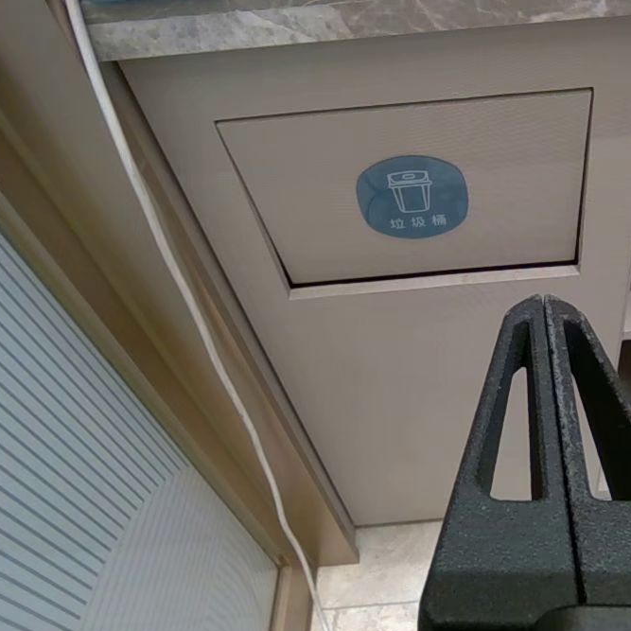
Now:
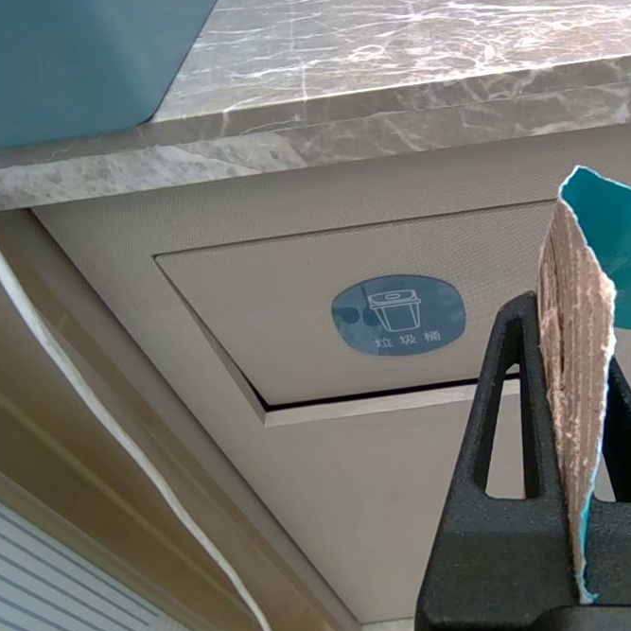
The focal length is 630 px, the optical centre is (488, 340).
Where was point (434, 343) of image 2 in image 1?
[440, 228]
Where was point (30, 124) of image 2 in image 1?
out of view
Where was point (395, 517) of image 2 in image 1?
[395, 407]
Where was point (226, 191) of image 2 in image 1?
[282, 64]
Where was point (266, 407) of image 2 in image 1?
[291, 284]
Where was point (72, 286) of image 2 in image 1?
[147, 143]
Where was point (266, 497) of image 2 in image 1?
[283, 376]
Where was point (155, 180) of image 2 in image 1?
[232, 41]
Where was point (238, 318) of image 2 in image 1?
[278, 189]
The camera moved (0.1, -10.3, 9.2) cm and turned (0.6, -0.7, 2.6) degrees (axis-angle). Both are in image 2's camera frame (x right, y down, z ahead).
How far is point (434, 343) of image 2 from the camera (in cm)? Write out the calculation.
In image 1: (440, 228)
Lens distortion: small
Corrected for the turn = (440, 228) rotated by (-0.6, 0.7, -2.6) degrees = (443, 237)
Parallax in y = 237 - 343 = -106 px
Pixels from centre = 237 - 340 = -103 px
Depth = (focal length * move down - pixels from centre * move ahead) / parallax = (630 * (-10.3) - (-103) * 9.2) / (-106) = (-6489 - (-947.6)) / (-106) = -5541.4 / (-106) = 52.3 cm
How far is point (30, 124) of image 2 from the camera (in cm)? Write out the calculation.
In image 1: out of view, so can't triangulate
Estimated depth: about 29.1 cm
